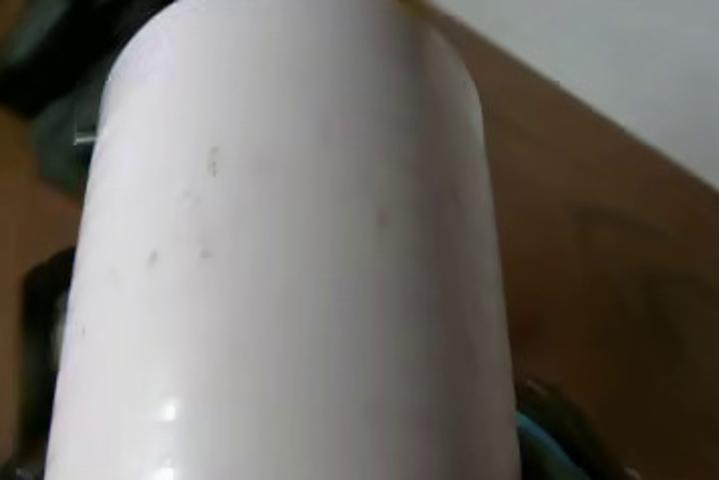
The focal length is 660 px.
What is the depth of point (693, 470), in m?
0.393
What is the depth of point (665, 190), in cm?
58.0
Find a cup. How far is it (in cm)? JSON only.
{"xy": [284, 293], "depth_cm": 7.4}
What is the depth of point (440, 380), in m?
0.076
